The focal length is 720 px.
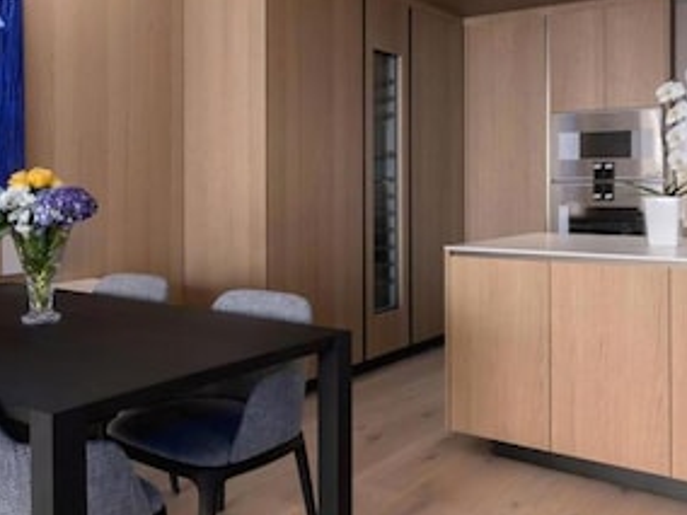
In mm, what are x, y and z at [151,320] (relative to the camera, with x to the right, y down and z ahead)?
(-604, 188, 2351)

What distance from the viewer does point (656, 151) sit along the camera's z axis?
447 centimetres

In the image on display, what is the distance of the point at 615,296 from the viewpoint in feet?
8.94

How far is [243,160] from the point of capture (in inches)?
152

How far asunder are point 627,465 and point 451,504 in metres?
0.68

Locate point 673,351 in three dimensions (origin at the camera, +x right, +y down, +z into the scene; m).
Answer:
(1.21, 0.33, 2.60)

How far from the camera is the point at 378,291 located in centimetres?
463

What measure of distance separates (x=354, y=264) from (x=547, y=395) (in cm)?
172

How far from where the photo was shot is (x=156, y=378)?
1660 mm

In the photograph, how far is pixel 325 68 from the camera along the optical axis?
13.3 ft

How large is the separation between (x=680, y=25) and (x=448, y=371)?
293 centimetres

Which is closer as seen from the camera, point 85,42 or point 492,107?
point 85,42

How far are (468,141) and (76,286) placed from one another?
2995 mm

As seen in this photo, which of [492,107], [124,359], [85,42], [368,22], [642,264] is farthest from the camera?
[492,107]

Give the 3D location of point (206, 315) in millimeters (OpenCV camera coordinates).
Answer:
(-441, 179, 2412)

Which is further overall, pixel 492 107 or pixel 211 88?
pixel 492 107

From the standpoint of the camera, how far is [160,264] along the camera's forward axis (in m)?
4.08

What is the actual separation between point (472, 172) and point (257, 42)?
2.15 m

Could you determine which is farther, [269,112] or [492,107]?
[492,107]

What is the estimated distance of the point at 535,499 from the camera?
110 inches

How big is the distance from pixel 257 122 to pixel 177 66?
2.26ft

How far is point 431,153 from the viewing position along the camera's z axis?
4934 mm

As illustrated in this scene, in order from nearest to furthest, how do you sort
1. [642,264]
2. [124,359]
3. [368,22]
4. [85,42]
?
[124,359] → [642,264] → [85,42] → [368,22]
